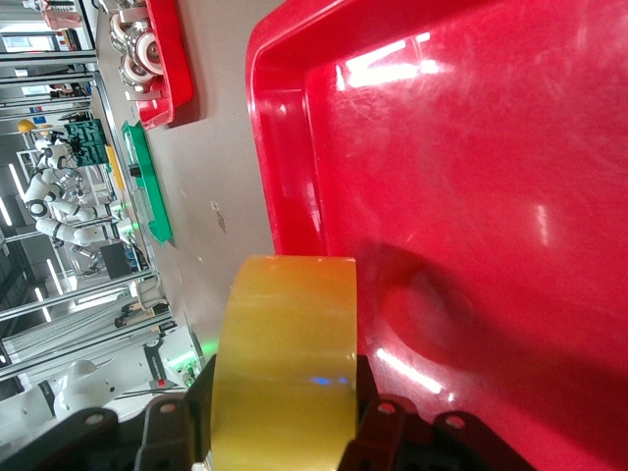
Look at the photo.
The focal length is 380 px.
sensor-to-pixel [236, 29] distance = 0.292 metres
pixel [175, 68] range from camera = 0.417 metres
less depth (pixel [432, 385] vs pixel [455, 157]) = Pixel [455, 157]
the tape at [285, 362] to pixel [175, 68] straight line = 0.400 metres
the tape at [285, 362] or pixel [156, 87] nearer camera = The tape at [285, 362]
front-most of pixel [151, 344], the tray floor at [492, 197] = The tray floor at [492, 197]
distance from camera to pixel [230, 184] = 0.419 metres
